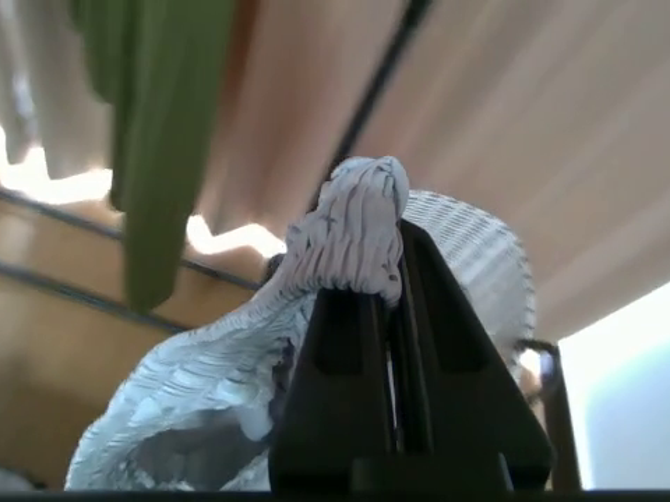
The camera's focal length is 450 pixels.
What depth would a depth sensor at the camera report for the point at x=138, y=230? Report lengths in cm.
63.4 cm

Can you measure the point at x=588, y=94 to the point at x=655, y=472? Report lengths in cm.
77.4 cm

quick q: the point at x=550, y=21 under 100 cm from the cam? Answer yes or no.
Yes

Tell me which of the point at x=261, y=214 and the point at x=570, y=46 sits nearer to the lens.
The point at x=570, y=46

